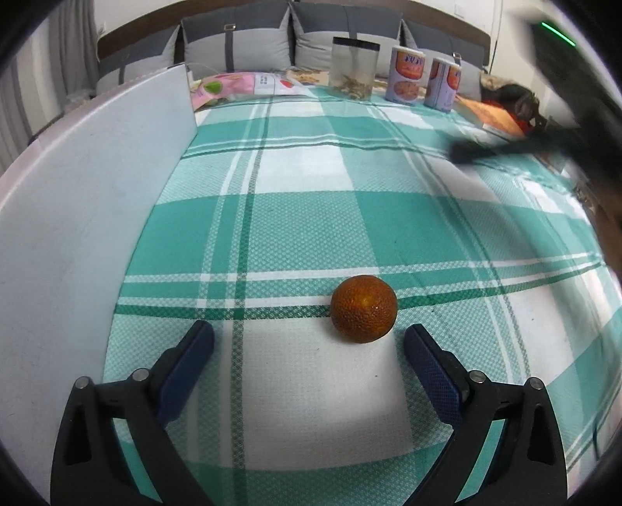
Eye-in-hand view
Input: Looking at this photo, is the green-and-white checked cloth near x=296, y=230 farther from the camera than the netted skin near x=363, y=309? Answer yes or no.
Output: yes
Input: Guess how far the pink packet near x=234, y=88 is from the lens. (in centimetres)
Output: Its depth is about 31.6 cm.
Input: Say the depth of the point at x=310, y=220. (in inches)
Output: 6.4 in from the camera.
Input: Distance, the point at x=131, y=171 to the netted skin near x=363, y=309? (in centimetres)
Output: Looks like 17.9 cm.
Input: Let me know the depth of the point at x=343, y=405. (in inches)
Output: Maybe 3.7 in.
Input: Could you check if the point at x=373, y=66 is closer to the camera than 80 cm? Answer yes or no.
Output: yes
